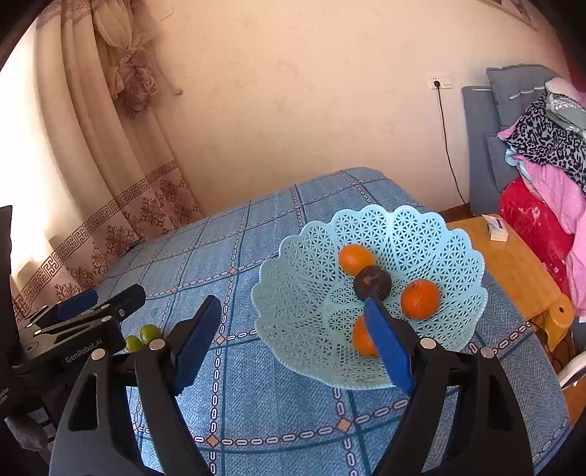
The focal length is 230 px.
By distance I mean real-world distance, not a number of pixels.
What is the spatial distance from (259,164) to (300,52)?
2.064 ft

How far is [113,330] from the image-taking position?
8.7 centimetres

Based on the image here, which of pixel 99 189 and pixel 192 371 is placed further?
pixel 99 189

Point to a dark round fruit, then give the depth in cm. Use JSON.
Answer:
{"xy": [372, 282], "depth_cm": 20.3}

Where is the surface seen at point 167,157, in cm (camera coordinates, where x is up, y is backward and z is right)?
(43.7, -101.0, -65.0)

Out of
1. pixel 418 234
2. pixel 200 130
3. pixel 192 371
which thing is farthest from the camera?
pixel 200 130

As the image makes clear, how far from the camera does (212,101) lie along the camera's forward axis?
921 mm

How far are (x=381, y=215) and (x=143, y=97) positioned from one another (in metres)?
1.081

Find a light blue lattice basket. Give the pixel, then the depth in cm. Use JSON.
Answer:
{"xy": [421, 234], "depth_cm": 22.4}

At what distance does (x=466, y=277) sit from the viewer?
153 mm

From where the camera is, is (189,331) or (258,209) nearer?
(189,331)

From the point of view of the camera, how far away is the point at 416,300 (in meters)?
0.166

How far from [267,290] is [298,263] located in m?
0.058

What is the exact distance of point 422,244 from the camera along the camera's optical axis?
22.3 cm

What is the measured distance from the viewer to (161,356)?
0.207 ft

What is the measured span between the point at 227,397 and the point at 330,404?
105 mm

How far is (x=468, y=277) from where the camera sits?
0.492 feet

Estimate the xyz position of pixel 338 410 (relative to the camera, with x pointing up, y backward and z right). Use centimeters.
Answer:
(-13.7, -14.1, 3.9)

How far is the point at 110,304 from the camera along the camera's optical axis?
113 millimetres

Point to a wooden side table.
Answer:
(513, 264)
